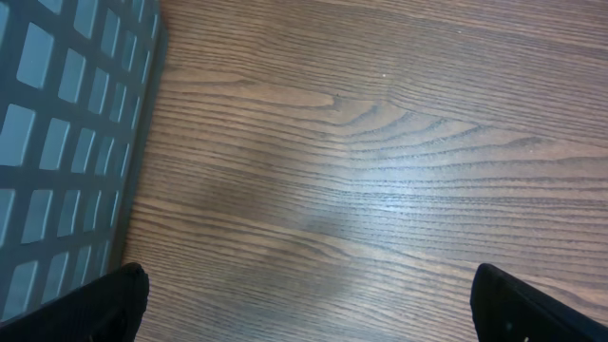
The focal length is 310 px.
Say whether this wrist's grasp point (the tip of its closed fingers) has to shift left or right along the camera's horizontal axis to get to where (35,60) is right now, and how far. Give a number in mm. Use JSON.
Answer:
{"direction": "left", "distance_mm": 121}

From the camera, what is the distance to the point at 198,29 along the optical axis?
11.48 inches

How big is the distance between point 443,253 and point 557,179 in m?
0.122

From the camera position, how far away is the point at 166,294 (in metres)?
0.267

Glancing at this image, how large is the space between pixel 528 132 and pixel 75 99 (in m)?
0.344

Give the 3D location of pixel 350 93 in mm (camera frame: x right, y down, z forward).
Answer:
(40, -72, 282)

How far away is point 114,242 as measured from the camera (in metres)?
0.242

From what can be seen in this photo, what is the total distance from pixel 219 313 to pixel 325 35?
10.54 inches

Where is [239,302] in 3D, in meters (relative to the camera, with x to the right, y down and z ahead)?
(-0.057, 0.112, 0.265)

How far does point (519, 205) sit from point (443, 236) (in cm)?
7.3

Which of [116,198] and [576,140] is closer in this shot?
[116,198]

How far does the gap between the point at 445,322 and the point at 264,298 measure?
0.155m

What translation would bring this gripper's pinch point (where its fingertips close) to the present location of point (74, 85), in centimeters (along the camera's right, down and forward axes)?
(-12.3, -8.0, 6.8)

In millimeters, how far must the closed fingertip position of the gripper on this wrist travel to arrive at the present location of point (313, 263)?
178

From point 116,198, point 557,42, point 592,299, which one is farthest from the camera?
point 557,42

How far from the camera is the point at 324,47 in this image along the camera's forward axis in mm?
287

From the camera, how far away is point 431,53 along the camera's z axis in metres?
0.284

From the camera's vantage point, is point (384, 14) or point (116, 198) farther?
point (384, 14)

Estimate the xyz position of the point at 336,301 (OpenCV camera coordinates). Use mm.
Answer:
(26, 111, 264)

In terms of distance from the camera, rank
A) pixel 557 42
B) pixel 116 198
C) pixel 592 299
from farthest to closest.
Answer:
pixel 557 42 > pixel 592 299 > pixel 116 198

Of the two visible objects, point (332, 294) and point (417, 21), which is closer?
point (332, 294)

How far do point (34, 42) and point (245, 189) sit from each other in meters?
0.171

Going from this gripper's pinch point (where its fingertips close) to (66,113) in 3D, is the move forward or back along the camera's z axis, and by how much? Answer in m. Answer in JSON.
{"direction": "forward", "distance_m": 0.066}

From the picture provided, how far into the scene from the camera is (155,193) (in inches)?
10.86

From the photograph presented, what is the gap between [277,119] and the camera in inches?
11.06

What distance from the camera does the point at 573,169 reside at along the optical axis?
271mm

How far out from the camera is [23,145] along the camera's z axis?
0.452 feet
